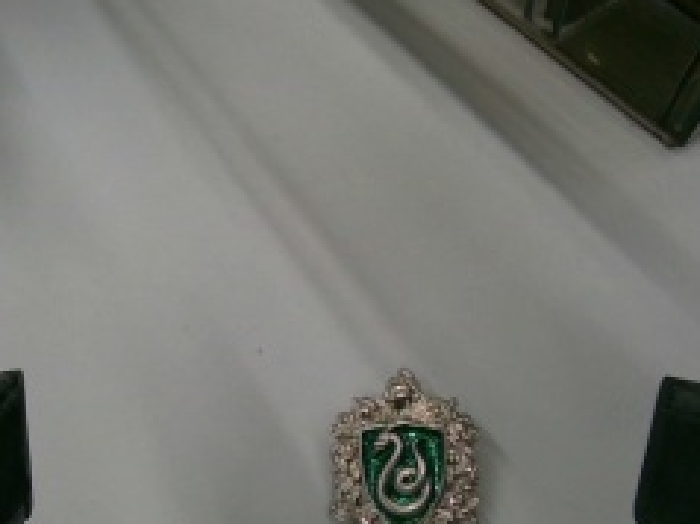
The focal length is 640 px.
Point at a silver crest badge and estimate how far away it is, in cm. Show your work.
Location: (404, 448)
Edge pixels: (333, 457), (475, 457)
Size in the image = 475 - 333 = 142 px
True size ≈ 3.1 cm
Depth = focal length · true size / size in the image = 640 · 3.1 / 142 = 14.0 cm
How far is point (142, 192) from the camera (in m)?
0.20
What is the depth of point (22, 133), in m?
0.22
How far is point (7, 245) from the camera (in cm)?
20.1
